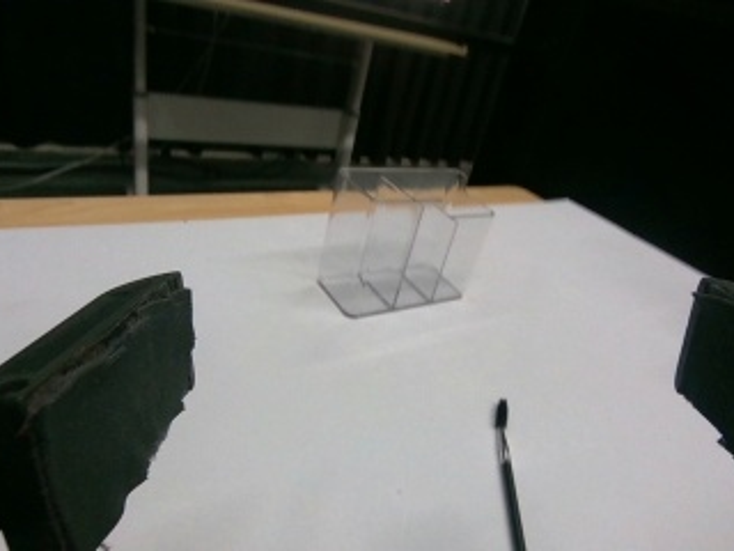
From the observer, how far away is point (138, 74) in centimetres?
150.4

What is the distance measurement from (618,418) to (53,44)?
2104 millimetres

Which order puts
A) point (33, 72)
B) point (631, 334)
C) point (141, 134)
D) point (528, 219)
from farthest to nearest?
point (33, 72) → point (141, 134) → point (528, 219) → point (631, 334)

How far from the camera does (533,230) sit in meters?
0.651

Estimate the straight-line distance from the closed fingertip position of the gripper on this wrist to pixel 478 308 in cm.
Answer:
34.9

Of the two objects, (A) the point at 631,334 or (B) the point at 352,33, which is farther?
(B) the point at 352,33

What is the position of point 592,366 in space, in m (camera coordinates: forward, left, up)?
(0.411, -0.191, -0.076)

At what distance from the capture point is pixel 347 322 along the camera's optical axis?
1.279 feet

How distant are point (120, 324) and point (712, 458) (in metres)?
0.412

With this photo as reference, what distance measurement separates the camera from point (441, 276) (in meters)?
0.426

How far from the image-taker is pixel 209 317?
36.0cm

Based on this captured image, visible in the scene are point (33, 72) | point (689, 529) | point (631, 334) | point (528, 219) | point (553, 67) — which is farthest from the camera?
point (33, 72)

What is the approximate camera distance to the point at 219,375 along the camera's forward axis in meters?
0.315

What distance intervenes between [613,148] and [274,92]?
52.63 inches

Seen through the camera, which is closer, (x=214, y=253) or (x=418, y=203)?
(x=418, y=203)

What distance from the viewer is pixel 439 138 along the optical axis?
2.716 metres

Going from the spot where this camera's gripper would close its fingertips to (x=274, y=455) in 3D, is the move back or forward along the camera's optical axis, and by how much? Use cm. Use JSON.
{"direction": "forward", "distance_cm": 15.9}

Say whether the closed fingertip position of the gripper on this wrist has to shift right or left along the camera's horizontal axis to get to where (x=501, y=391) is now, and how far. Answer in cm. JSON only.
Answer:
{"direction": "right", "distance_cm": 8.4}

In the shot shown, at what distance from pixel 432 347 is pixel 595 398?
0.131 m

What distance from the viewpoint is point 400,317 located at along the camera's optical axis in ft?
1.352

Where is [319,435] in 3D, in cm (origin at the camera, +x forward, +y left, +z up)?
(29.1, 2.7, -9.3)

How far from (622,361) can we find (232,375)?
32.7 centimetres

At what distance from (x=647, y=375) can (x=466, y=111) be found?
8.180ft

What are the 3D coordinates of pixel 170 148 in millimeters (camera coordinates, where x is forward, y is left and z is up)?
(2154, 832, 542)

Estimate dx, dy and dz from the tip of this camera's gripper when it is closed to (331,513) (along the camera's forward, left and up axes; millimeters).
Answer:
(137, 32, -111)

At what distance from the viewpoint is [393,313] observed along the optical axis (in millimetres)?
414

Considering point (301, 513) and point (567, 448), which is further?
point (567, 448)
